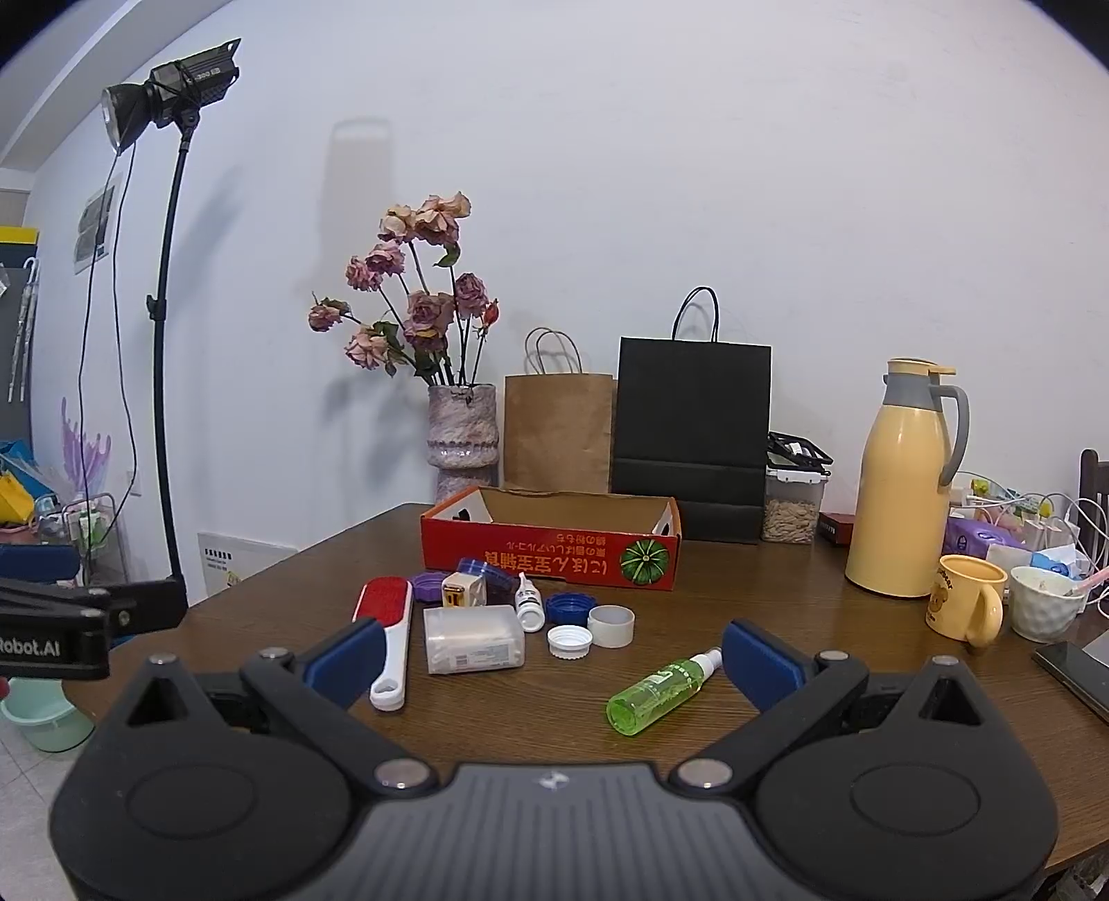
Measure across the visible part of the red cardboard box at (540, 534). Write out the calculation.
Actual span ≈ 32.0 cm
Endpoints: (421, 527), (679, 544)
Span in the image = √((679 − 421)² + (544 − 527)²) = 259 px
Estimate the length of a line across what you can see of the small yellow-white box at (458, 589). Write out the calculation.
Actual span ≈ 4.6 cm
Endpoints: (441, 589), (485, 589)
Span in the image = 485 − 441 = 44 px
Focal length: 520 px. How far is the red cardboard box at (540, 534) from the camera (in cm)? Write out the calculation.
Depth = focal length × actual span ÷ span in the image = 520 × 32.0 ÷ 259 = 64.2 cm
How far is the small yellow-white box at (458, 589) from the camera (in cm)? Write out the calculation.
Depth = focal length × actual span ÷ span in the image = 520 × 4.6 ÷ 44 = 54.4 cm
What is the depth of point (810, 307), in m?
0.805
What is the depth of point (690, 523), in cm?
81.9
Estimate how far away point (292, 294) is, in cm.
102.4
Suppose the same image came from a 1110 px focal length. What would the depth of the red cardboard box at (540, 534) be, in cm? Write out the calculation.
Depth = focal length × actual span ÷ span in the image = 1110 × 32.0 ÷ 259 = 137.1 cm
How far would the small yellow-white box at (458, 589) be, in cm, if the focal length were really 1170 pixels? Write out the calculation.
Depth = focal length × actual span ÷ span in the image = 1170 × 4.6 ÷ 44 = 122.3 cm
